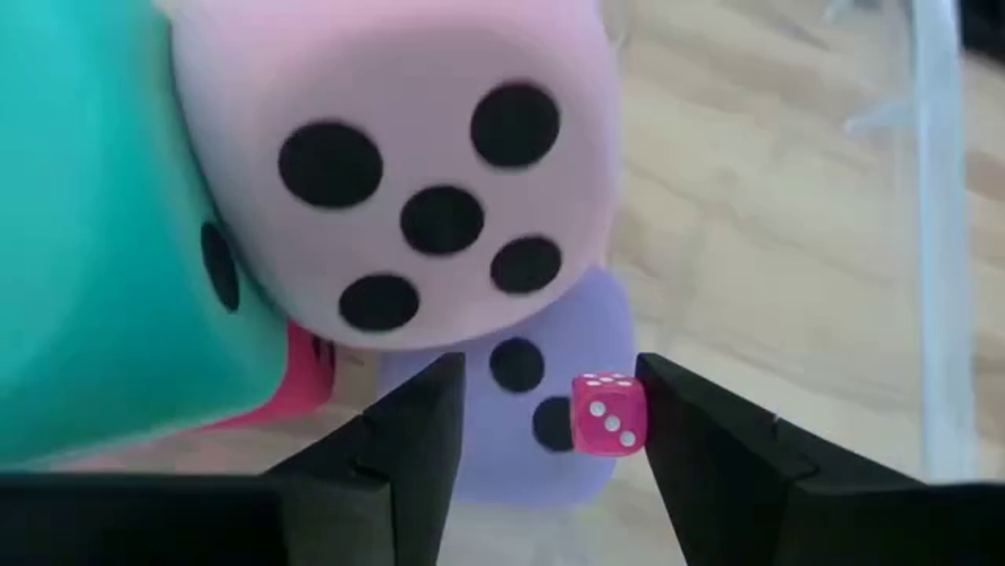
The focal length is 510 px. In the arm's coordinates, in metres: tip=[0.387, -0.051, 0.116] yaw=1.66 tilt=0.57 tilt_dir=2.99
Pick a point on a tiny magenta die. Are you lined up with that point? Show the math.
Tiny magenta die: pixel (608, 412)
Where the gripper would land: (516, 374)
Error right in the image ≈ 0.007 m
Error up in the image ≈ -0.009 m
Image right, in the arm's axes = (cos(yaw), sin(yaw)) = (cos(1.66), sin(1.66)) = (-0.089, 0.996)
Image up, in the arm's axes = (-sin(yaw), cos(yaw)) = (-0.996, -0.089)
Move = error right × image right + error up × image up = 0.007 × (-0.089, 0.996) + (-0.009) × (-0.996, -0.089) = (0.008, 0.008) m
Goal = tip + move = (0.387, -0.051) + (0.008, 0.008) = (0.395, -0.043) m
Length of the move = √(0.008² + 0.008²) = 0.011 m
Lined up (within 0.02 m)? 0.011 < 0.02, so yes
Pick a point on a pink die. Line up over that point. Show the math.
Pink die: pixel (410, 175)
Where the gripper would land: (516, 374)
Error right in the image ≈ -0.031 m
Error up in the image ≈ 0.033 m
Image right, in the arm's axes = (cos(yaw), sin(yaw)) = (cos(1.66), sin(1.66)) = (-0.089, 0.996)
Image up, in the arm's axes = (-sin(yaw), cos(yaw)) = (-0.996, -0.089)
Move = error right × image right + error up × image up = -0.031 × (-0.089, 0.996) + 0.033 × (-0.996, -0.089) = (-0.030, -0.034) m
Goal = tip + move = (0.387, -0.051) + (-0.030, -0.034) = (0.357, -0.085) m
Length of the move = √((-0.030)² + (-0.034)²) = 0.045 m
Already lined up (within 0.02 m)? 0.045 ≥ 0.02, so no
